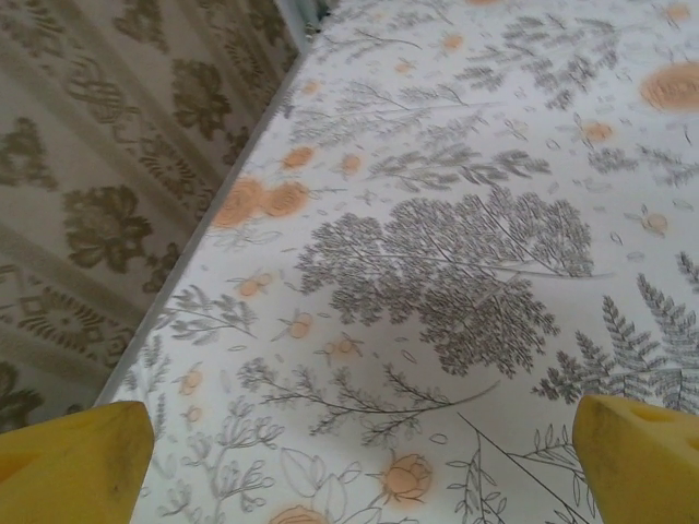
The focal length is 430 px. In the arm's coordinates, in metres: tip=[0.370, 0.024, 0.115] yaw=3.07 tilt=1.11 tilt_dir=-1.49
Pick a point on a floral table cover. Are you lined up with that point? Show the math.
Floral table cover: pixel (448, 250)
Where the gripper would land if lowered vertically: (434, 486)
Gap right in the picture ≈ 0.021 m
Gap up in the picture ≈ 0.111 m
Picture right, in the arm's axes = (cos(yaw), sin(yaw)) = (cos(3.07), sin(3.07)) = (-0.997, 0.072)
Picture up, in the arm's axes = (-sin(yaw), cos(yaw)) = (-0.072, -0.997)
Move = gap right × picture right + gap up × picture up = 0.021 × (-0.997, 0.072) + 0.111 × (-0.072, -0.997) = (-0.029, -0.109) m
Target = tip + move = (0.370, 0.024) + (-0.029, -0.109) = (0.341, -0.085) m
Length of the move = √((-0.029)² + (-0.109)²) = 0.113 m
Lined up (within 0.02 m)? 0.113 ≥ 0.02, so no
